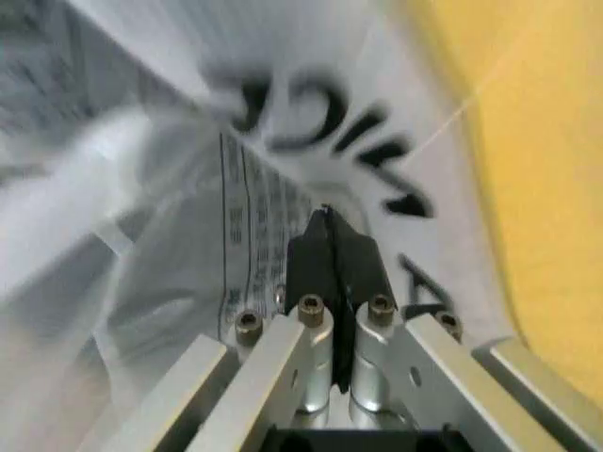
- depth at the point at (x=305, y=260): 11.9 cm
